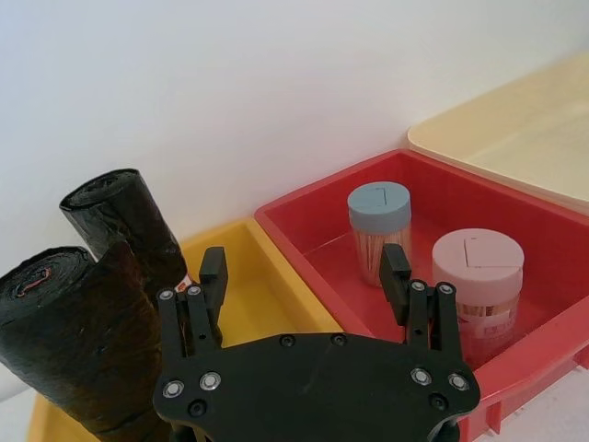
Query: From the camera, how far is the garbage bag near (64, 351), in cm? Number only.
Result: 14.3
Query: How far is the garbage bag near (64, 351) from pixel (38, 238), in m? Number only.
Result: 0.182
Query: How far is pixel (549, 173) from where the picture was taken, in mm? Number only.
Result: 436
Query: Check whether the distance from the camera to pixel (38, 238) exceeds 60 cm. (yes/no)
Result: no
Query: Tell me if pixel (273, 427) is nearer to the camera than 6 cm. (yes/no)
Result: no
